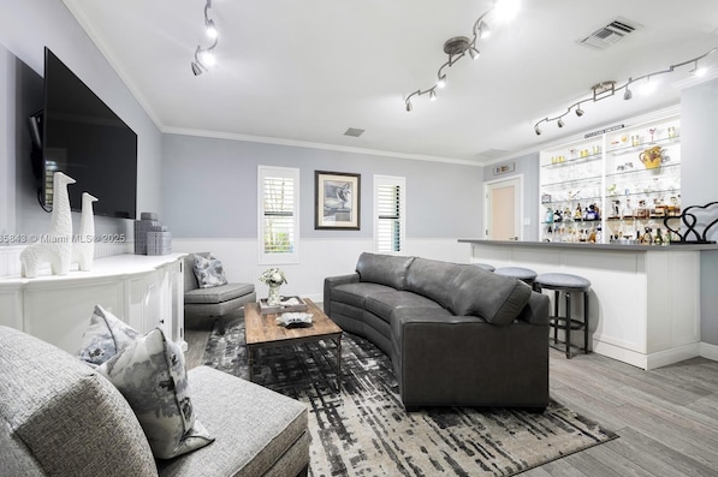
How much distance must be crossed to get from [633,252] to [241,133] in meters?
4.90

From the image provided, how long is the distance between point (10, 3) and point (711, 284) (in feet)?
17.9

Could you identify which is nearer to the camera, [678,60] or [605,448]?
[605,448]

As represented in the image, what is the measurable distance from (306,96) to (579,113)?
3.15m

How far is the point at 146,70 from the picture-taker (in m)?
2.86

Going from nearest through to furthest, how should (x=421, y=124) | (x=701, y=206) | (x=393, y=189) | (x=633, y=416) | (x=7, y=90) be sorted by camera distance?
1. (x=7, y=90)
2. (x=633, y=416)
3. (x=701, y=206)
4. (x=421, y=124)
5. (x=393, y=189)

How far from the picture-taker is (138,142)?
3324 millimetres

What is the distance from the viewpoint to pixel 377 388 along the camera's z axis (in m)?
2.25

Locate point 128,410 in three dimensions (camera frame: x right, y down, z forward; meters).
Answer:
(-0.51, 0.38, 0.67)

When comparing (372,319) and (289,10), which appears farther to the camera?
(372,319)

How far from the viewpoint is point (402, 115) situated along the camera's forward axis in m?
4.02

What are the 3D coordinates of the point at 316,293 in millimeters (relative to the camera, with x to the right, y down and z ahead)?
(-706, 919, 5116)

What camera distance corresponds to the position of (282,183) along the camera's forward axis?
4926 mm

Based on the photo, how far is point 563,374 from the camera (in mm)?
2508

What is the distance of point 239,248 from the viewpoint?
469 centimetres

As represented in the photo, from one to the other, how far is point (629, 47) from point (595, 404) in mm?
2831

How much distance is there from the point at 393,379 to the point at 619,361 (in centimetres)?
208

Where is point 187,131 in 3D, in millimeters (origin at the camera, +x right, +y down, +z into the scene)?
(-2485, -1546, 4413)

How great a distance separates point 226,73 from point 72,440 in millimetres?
3149

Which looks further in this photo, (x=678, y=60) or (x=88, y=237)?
(x=678, y=60)

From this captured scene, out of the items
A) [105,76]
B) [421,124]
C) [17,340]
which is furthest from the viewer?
[421,124]

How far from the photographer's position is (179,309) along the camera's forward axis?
2.89 m

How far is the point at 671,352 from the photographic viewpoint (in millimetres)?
2753
